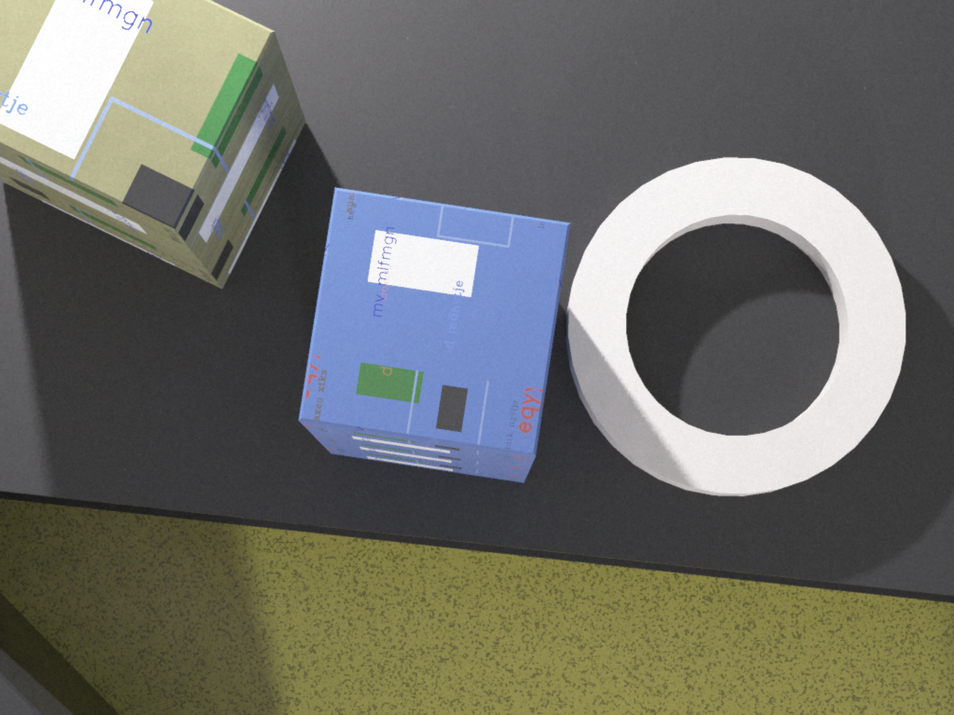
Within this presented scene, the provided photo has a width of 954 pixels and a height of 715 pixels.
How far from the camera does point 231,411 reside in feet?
3.411

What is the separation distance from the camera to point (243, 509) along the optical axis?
103.7 centimetres

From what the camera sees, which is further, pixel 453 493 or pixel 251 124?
pixel 453 493

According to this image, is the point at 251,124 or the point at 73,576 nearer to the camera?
the point at 251,124

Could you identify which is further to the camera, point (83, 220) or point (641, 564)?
point (641, 564)

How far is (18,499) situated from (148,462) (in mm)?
181

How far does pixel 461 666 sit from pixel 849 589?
159 mm

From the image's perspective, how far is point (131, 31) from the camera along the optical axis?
880mm

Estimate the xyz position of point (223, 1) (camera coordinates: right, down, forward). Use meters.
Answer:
(-0.089, -0.126, 1.051)

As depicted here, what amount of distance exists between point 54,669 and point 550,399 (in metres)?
0.244

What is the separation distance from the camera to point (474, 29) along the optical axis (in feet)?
3.447

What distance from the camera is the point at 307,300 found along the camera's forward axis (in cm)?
104.3

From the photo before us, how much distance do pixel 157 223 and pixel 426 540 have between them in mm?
347

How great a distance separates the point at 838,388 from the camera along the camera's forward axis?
40.03 inches

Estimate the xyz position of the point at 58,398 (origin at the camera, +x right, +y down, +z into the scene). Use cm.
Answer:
(-14.6, 1.4, 104.0)

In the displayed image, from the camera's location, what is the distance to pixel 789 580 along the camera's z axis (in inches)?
47.29

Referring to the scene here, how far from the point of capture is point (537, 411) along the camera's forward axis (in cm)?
84.4
